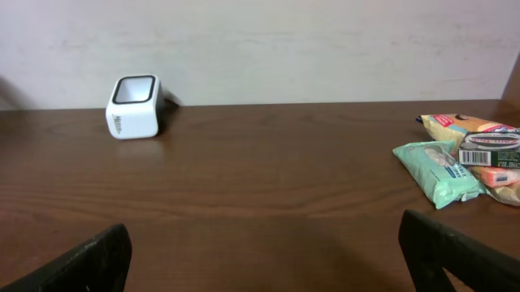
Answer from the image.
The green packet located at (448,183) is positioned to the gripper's right.
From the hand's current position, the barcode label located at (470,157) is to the right.
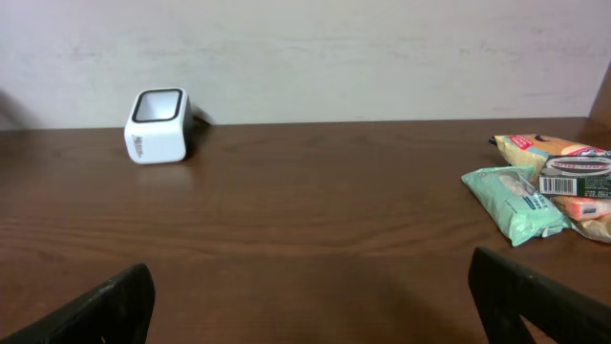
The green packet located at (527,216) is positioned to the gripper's right.
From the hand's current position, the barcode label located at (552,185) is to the right.
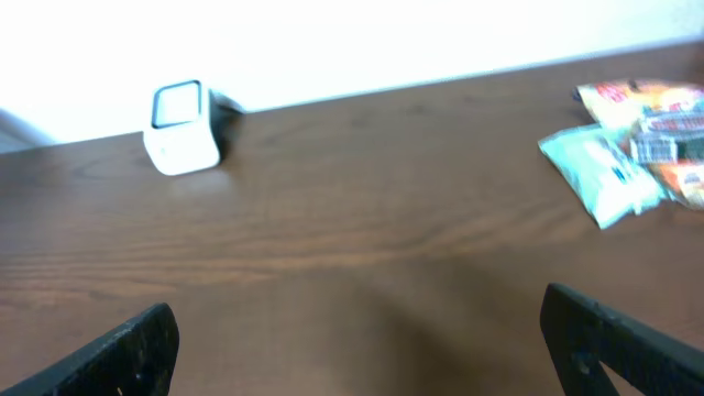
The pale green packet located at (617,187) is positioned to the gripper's right.
